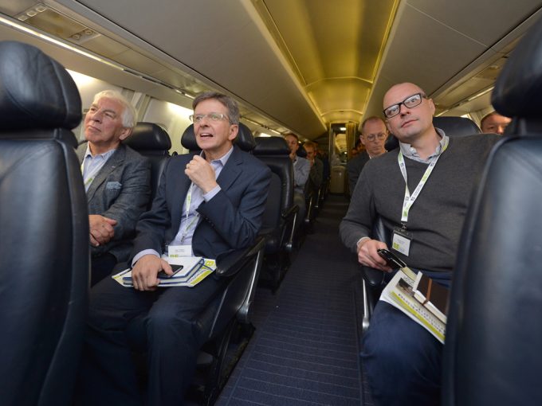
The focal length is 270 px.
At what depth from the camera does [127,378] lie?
1386 mm

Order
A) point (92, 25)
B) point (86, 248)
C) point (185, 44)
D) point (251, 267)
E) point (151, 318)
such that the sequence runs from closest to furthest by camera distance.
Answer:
point (86, 248) < point (151, 318) < point (251, 267) < point (92, 25) < point (185, 44)

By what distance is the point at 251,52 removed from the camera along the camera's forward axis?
4227mm

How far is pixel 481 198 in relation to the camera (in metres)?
0.50

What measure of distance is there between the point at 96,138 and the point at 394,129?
7.20 ft

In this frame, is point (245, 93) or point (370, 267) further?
point (245, 93)

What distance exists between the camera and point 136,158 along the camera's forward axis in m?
2.20

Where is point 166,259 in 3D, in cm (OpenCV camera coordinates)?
(-62, 34, 164)

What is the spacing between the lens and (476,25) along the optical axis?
2.61 m

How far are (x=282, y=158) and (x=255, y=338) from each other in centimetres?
204

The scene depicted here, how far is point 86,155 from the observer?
2.31m

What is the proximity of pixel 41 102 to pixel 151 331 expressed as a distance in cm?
103

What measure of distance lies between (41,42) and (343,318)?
3.77 m

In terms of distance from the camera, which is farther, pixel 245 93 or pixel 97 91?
pixel 245 93

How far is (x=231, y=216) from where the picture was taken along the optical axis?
1563 millimetres

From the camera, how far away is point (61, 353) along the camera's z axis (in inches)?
27.1

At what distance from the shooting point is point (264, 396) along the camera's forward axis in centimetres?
170

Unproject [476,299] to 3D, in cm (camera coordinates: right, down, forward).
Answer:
(37, 17, 47)

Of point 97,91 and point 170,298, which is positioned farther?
point 97,91

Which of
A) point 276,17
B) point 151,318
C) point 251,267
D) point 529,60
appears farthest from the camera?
point 276,17

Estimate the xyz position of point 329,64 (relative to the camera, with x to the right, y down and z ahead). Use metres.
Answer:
(1.76, -4.13, 8.09)

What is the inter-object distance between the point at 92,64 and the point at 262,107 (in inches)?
161

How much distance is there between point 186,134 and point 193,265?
1.43 metres
